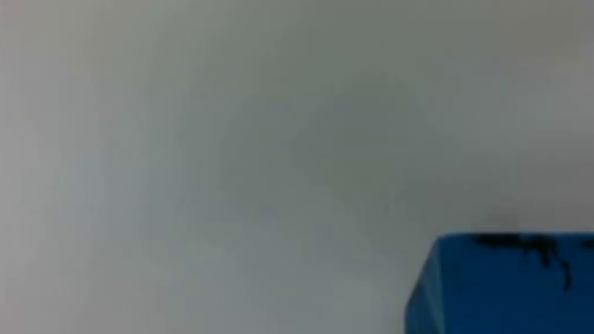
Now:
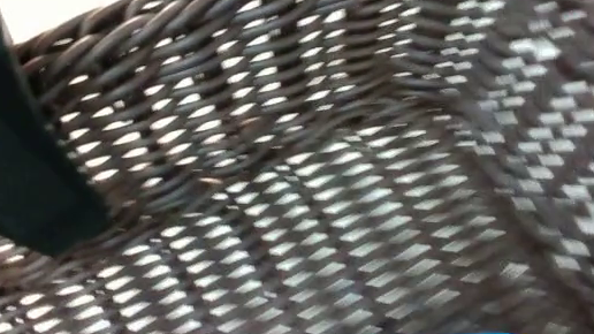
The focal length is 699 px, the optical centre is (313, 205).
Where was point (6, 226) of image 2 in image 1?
out of view
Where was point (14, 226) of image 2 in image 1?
out of view
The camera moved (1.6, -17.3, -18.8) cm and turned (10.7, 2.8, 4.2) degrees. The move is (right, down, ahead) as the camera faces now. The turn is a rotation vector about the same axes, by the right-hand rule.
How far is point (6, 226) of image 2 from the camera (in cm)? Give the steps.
Match in image 1: out of view, so can't triangulate
Estimated depth ≈ 18.6 cm
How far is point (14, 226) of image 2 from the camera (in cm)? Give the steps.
Match in image 1: out of view, so can't triangulate
Estimated depth ≈ 18.7 cm
